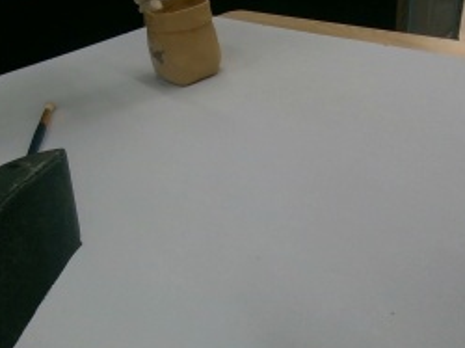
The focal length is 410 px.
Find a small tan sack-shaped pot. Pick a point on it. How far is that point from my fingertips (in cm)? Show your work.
Where the fingertips would meet: at (285, 200), depth ≈ 11.2 cm
Small tan sack-shaped pot: at (179, 25), depth ≈ 39.7 cm
Ahead = object depth − fingertip depth = 39.7 − 11.2 = 28.5 cm
Right of the fingertips ≈ -8.2 cm
Down from the fingertips ≈ -15.5 cm
Total distance = √(ahead² + right² + down²) = √(28.5² + (-8.2)² + (-15.5)²) = 33.5 cm
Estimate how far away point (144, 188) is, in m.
0.291
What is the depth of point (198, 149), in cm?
32.4
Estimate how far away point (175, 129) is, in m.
0.359
